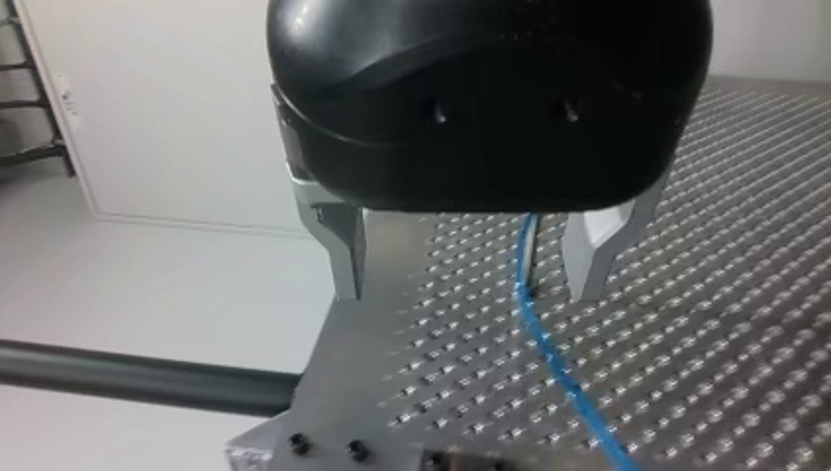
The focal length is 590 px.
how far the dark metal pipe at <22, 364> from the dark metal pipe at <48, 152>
174.4 cm
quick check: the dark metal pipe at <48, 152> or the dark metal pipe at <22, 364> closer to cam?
the dark metal pipe at <22, 364>
